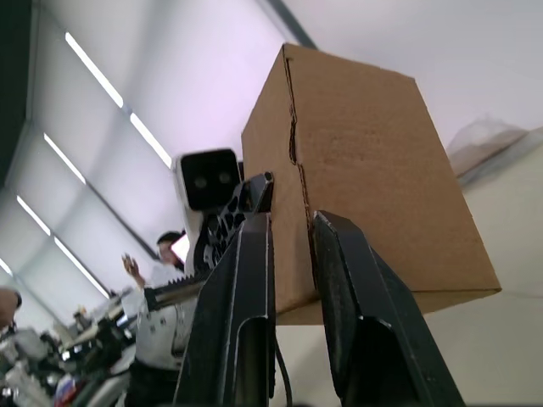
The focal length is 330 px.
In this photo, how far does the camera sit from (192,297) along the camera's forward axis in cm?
15.9

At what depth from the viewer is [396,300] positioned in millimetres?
65

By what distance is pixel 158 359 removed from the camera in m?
0.25

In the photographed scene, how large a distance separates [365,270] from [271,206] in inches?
2.40

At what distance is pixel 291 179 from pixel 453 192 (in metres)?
0.07

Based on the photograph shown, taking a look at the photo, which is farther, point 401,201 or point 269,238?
point 401,201

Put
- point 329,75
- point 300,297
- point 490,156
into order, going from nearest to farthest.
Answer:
point 300,297 → point 329,75 → point 490,156

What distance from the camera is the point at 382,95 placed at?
0.15 meters

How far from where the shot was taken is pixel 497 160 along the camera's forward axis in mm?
518

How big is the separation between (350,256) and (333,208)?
0.04m

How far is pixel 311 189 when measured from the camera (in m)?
0.11

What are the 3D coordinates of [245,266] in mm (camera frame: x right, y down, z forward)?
(-6, 14, 70)

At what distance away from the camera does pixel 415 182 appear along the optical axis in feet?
0.41

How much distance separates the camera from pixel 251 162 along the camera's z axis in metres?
0.17

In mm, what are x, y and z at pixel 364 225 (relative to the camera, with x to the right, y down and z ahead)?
(31, 9, 110)

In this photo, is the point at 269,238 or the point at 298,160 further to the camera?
the point at 298,160

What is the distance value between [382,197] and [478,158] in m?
0.51

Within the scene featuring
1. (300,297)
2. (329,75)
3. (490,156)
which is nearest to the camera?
(300,297)

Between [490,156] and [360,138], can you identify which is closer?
[360,138]

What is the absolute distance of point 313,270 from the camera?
0.318 ft

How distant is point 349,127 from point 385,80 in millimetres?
47

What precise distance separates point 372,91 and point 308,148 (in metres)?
0.05

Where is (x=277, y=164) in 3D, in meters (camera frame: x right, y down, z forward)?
(0.002, -0.013, 0.126)
